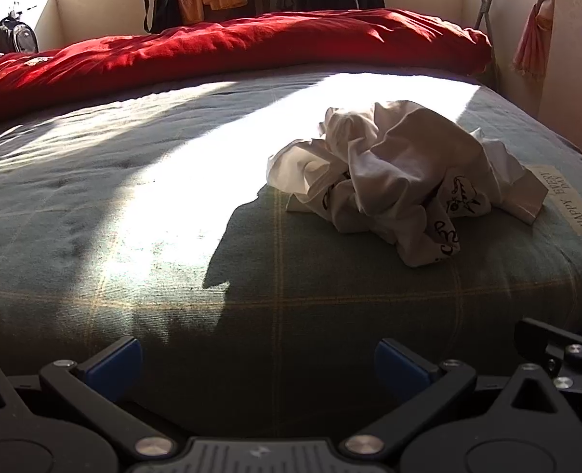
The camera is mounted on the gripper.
Work out how far pixel [472, 280] is from the camera's viewpoint. Use inches.
Approximately 11.3 inches
In this image, which is closer: pixel [118, 320] or pixel [556, 236]?
Pixel [118, 320]
please estimate depth for pixel [527, 260]
Use inches.
Approximately 11.9 inches
Who's closer to the camera, pixel [344, 322] or pixel [228, 182]?
Pixel [344, 322]
I'd like the distance from the camera to pixel [565, 223]. Use inches.
Approximately 13.6 inches
What is the true 3D distance from pixel [118, 320] to pixel [472, 280] in inches?
Approximately 11.9 inches
How far are pixel [527, 260] and pixel [565, 223] from each other in inches?
Approximately 4.7 inches
